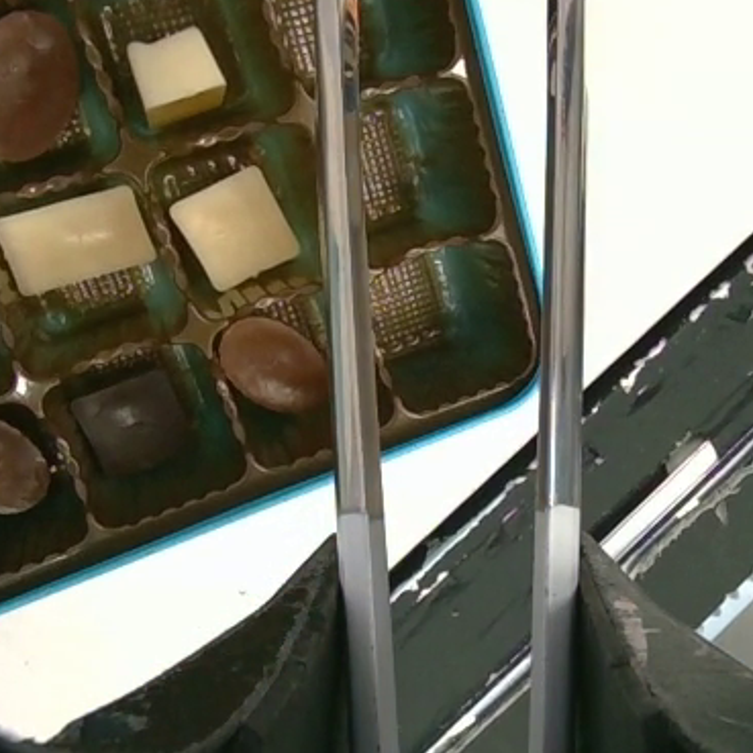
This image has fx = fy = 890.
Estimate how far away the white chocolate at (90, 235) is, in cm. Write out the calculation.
Real span: about 3.5 cm
Edges: (7, 259), (142, 221)
Span in the image = sqrt((142 - 7)^2 + (259 - 221)^2) = 140 px
Distance from the camera = focal length * real span / span in the image = 890 * 3.5 / 140 = 22.2 cm
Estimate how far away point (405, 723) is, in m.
0.34
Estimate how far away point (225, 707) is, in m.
0.08
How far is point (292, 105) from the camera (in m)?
0.22
